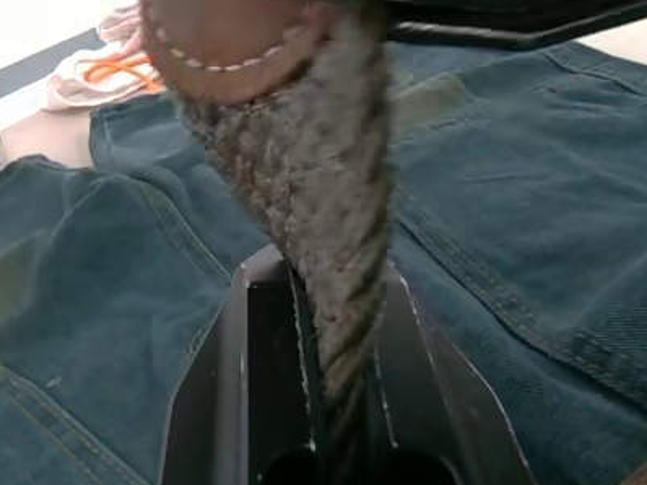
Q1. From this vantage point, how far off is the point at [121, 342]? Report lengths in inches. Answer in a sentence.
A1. The range from the camera to the point at [121, 342] is 9.6 in.

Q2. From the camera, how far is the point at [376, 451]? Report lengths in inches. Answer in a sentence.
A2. The point at [376, 451] is at a depth of 2.3 in.

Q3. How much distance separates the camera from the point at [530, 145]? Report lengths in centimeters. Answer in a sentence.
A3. Seen from the camera, the point at [530, 145] lies at a depth of 31.4 cm.

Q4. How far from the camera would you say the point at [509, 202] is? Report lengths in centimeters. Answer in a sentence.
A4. The camera is separated from the point at [509, 202] by 27.8 cm.

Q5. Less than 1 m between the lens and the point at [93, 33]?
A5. yes

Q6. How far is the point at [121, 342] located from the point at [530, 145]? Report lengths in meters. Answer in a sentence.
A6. As the crow flies, the point at [121, 342] to the point at [530, 145] is 0.209 m.

